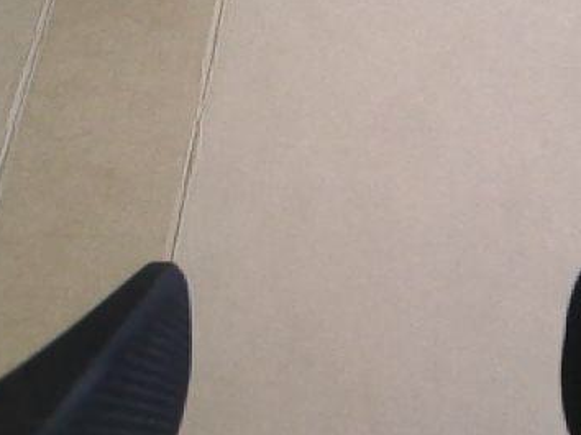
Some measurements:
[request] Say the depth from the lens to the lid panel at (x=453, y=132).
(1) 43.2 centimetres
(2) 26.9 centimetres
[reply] (1)
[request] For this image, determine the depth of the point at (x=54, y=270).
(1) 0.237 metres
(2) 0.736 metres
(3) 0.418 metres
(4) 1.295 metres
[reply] (3)
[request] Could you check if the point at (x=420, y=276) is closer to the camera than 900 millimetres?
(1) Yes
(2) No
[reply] (1)
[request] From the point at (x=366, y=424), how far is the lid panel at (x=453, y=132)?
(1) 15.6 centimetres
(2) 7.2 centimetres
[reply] (1)
